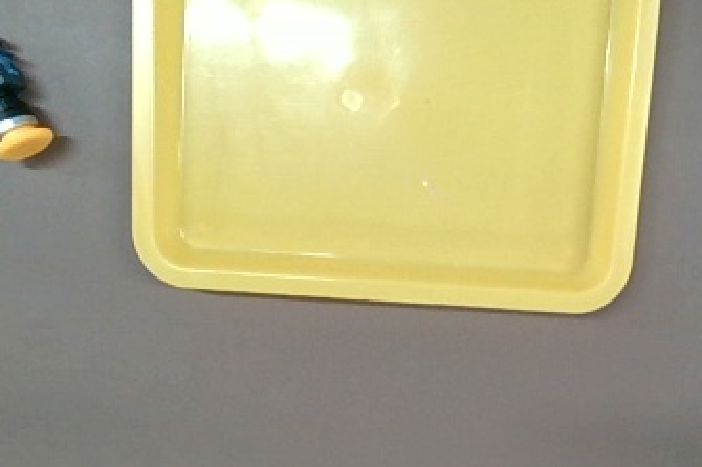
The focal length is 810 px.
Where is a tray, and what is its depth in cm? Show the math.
Pixel: (390, 72)
Endpoints: (132, 72), (649, 106)
Size in the image = √((649 − 132)² + (106 − 72)²) = 518 px
Real size ≈ 33.6 cm
Distance = focal length × real size ÷ size in the image = 810 × 33.6 ÷ 518 = 52.5 cm
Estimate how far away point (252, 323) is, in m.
0.575
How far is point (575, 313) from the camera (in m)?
0.572
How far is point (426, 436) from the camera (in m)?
0.590
